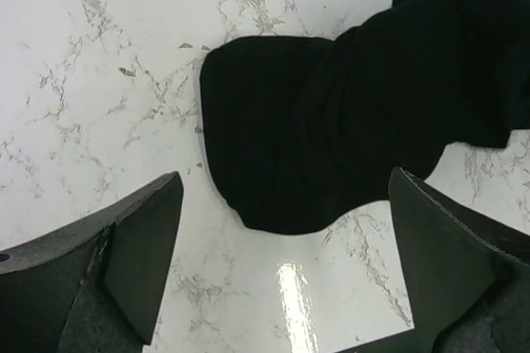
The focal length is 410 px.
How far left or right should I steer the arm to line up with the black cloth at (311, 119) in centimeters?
2.3 cm right
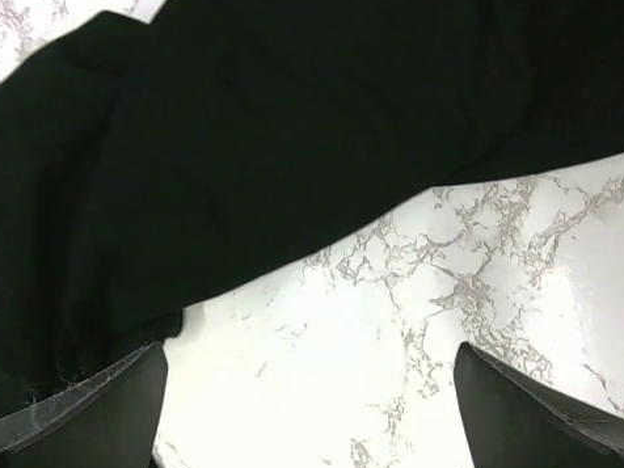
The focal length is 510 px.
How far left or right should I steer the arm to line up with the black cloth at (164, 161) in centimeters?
8.8 cm left
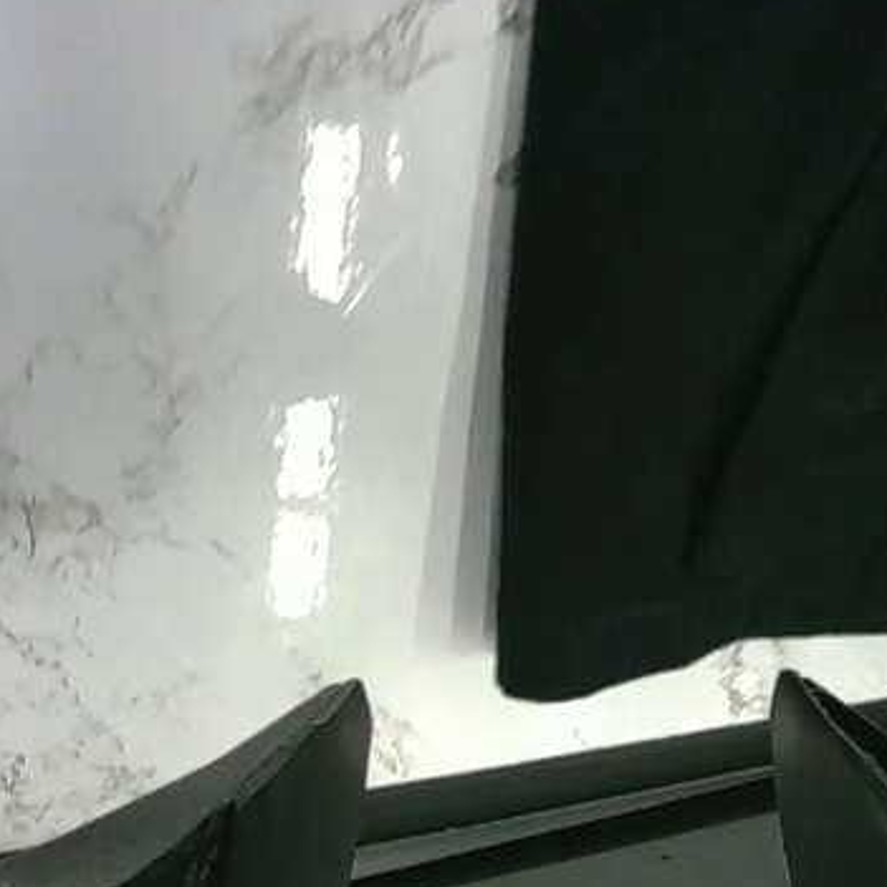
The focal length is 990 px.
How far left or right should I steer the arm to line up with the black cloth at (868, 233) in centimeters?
6.8 cm right
